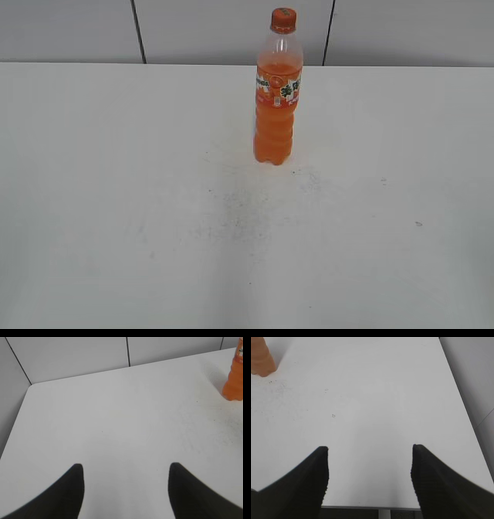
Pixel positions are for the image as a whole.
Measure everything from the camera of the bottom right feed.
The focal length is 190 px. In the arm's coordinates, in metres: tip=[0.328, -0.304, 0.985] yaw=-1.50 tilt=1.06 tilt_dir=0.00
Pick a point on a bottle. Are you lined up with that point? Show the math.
Bottle: pixel (260, 355)
Spot straight below the gripper: (353, 518)
Gap right in the picture ~ -0.228 m
Gap up in the picture ~ 0.329 m
Picture right, in the arm's axes = (cos(yaw), sin(yaw)) = (cos(-1.50), sin(-1.50)) = (0.071, -0.997)
Picture up, in the arm's axes = (-sin(yaw), cos(yaw)) = (0.997, 0.071)
Move = gap right * picture right + gap up * picture up = -0.228 * (0.071, -0.997) + 0.329 * (0.997, 0.071) = (0.312, 0.251) m
Target = tip + move = (0.328, -0.304) + (0.312, 0.251) = (0.640, -0.053) m
Distance to move = sqrt(0.312**2 + 0.251**2) = 0.400 m
Lined up (within 0.02 m)? 0.400 >= 0.02, so no
